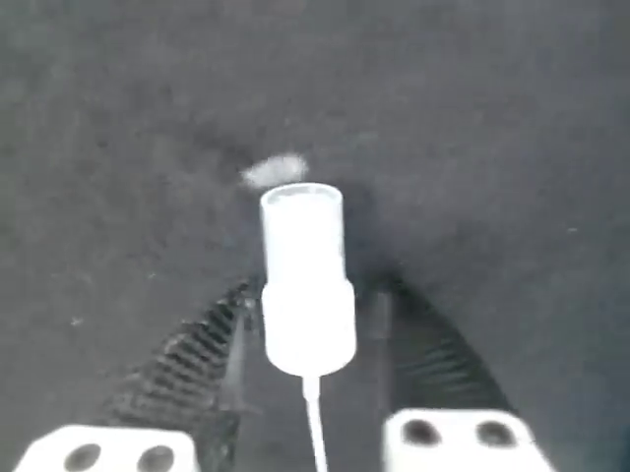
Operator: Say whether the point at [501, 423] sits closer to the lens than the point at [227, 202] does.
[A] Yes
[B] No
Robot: [A]
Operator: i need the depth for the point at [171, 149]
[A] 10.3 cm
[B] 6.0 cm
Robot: [A]
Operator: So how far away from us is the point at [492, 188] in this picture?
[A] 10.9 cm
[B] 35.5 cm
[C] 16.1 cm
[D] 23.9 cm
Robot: [A]
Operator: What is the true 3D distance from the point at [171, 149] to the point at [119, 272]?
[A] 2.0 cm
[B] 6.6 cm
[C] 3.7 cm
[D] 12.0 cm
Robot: [C]
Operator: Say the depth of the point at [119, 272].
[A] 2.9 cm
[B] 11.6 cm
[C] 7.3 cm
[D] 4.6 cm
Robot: [B]
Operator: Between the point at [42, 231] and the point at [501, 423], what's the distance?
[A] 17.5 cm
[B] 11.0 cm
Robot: [B]
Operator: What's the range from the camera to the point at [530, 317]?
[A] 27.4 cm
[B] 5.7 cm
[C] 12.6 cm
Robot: [C]
